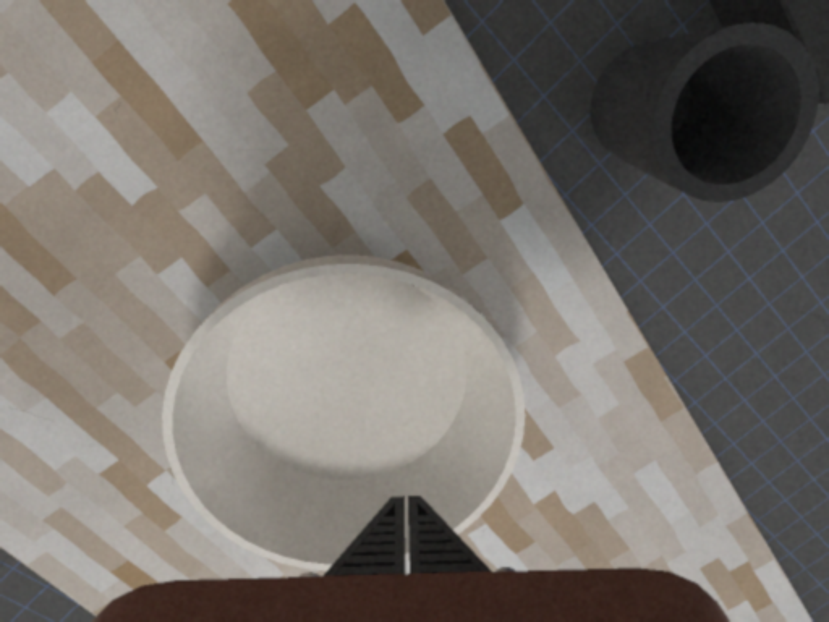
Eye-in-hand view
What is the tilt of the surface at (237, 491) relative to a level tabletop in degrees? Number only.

75

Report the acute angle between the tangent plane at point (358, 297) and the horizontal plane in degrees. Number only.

0

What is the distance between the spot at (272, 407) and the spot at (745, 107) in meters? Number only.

0.175

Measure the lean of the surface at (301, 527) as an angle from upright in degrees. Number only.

14

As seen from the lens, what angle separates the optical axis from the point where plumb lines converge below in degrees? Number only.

23

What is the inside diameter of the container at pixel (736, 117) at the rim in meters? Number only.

0.032

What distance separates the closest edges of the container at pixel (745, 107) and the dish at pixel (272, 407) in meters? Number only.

0.059

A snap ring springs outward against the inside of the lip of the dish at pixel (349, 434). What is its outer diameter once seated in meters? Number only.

0.103

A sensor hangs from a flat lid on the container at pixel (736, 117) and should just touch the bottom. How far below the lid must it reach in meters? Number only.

0.047

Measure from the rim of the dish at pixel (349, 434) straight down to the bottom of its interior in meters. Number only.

0.033

